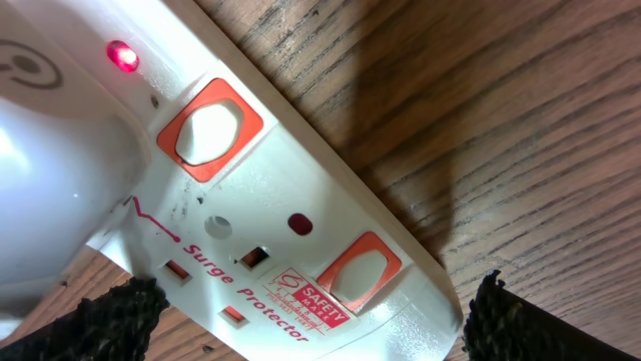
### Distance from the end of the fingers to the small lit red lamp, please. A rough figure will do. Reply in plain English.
The straight-line distance between the gripper tips and the small lit red lamp is 8 cm.

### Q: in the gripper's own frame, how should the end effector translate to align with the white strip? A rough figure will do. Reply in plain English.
The planar move that aligns the end effector with the white strip is 0 cm left and 3 cm up.

